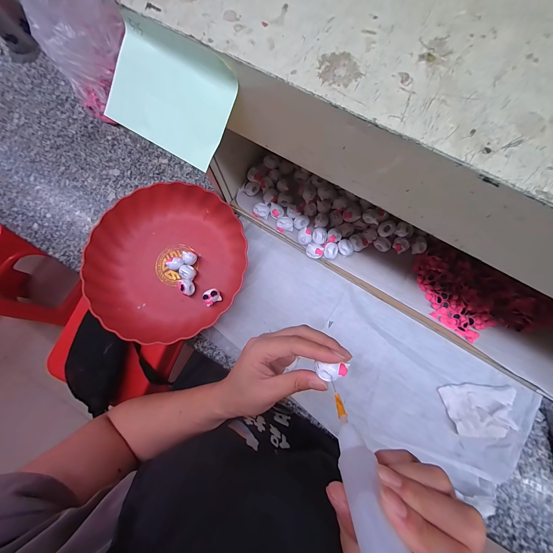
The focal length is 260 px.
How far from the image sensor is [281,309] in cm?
39.4

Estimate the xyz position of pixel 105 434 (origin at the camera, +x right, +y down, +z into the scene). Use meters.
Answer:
(-0.192, 0.178, 0.287)

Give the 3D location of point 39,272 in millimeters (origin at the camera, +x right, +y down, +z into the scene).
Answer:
(-1217, -22, 1312)

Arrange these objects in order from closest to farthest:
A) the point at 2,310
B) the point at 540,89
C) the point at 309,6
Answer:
the point at 540,89
the point at 309,6
the point at 2,310

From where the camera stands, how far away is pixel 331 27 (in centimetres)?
15.2

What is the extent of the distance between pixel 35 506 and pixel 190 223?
0.363m

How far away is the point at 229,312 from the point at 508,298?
39.3 cm

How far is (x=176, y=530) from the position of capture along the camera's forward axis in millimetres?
184

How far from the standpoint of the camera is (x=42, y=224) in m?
0.461

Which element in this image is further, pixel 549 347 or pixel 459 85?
pixel 549 347

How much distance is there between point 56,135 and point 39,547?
0.638 m

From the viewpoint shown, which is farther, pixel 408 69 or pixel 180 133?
pixel 180 133

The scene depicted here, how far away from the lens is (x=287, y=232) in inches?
15.99

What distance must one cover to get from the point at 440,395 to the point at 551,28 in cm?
38.1

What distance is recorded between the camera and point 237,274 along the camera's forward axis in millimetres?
406

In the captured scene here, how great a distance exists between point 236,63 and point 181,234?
1.042ft

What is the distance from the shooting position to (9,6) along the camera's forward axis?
507 millimetres

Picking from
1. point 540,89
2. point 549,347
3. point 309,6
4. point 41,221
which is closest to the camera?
point 540,89

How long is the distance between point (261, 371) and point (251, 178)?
11.78 inches

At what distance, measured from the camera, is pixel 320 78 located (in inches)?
5.76

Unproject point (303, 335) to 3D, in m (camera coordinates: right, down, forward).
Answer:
(0.023, 0.050, 0.216)

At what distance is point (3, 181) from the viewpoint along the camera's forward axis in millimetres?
488

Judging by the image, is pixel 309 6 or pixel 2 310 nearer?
pixel 309 6
